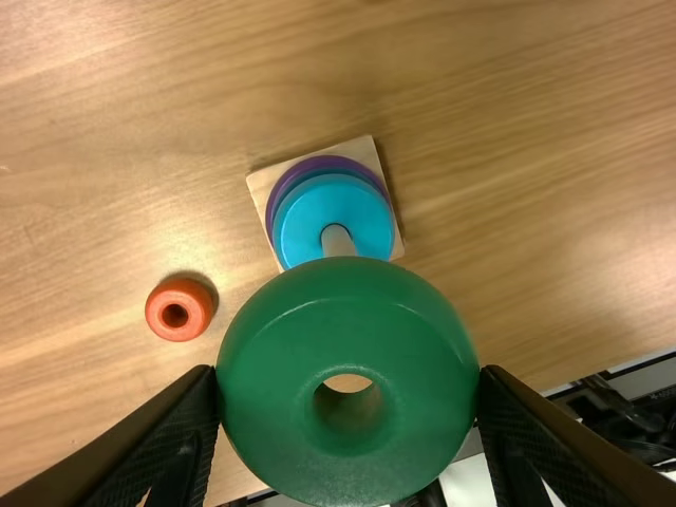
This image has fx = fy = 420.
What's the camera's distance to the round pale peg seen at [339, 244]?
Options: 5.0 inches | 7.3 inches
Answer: 7.3 inches
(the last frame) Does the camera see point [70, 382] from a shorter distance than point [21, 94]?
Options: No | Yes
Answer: No
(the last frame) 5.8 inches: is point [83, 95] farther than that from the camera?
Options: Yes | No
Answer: Yes
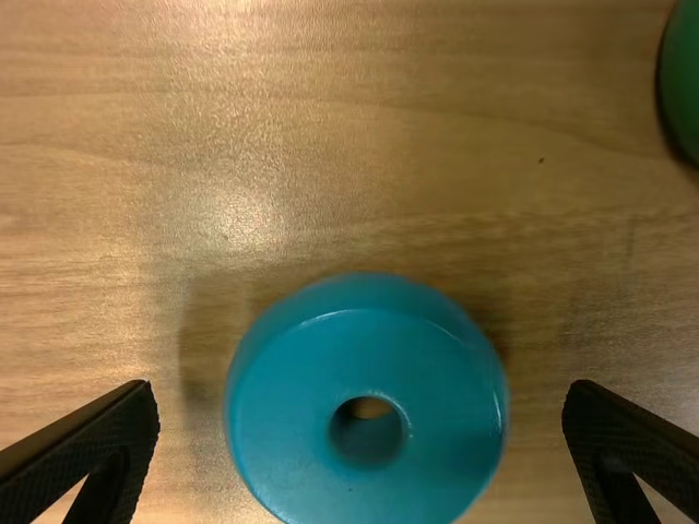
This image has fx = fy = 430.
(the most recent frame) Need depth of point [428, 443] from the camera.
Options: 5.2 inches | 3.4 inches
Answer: 3.4 inches
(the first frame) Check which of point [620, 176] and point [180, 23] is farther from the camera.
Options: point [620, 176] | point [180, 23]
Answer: point [620, 176]
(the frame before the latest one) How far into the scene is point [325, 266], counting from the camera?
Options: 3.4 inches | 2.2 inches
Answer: 3.4 inches
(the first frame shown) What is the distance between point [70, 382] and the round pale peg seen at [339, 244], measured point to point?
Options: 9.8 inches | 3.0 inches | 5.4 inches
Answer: 9.8 inches
